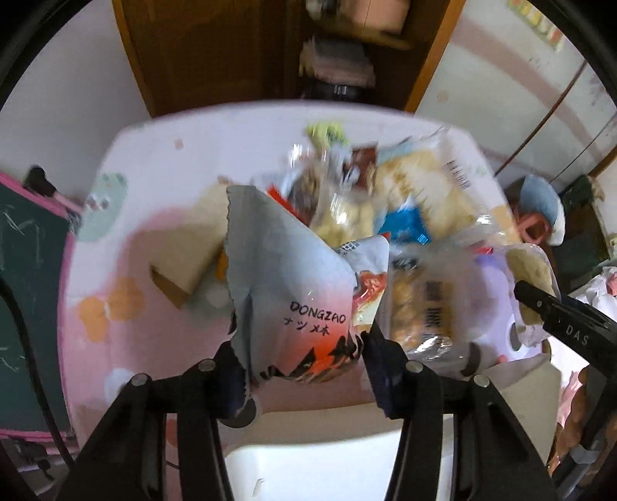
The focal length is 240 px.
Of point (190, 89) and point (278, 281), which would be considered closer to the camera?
point (278, 281)

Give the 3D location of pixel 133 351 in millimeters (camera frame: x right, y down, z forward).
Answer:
(-165, 86, 169)

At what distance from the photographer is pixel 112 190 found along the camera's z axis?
231mm

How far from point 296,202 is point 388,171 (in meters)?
0.09

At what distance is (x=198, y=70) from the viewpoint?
2.805 ft

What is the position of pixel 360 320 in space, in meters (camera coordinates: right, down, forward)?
(0.022, 0.025, 0.095)

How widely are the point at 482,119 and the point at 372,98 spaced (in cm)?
47.6

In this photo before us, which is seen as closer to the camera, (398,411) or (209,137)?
(398,411)

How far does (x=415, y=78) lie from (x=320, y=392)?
73.5 cm

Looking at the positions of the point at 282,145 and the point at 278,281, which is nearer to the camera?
the point at 278,281

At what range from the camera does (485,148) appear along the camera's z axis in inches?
31.02

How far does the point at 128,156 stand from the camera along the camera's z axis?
253 millimetres

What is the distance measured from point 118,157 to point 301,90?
813 millimetres

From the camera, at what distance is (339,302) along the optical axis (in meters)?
0.08

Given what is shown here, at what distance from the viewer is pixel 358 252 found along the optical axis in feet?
0.33

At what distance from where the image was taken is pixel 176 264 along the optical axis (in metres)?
0.18

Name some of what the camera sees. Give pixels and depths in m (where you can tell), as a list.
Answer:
- chalkboard [27, 289]
- table [154, 174]: 0.240 m

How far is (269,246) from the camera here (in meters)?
0.08
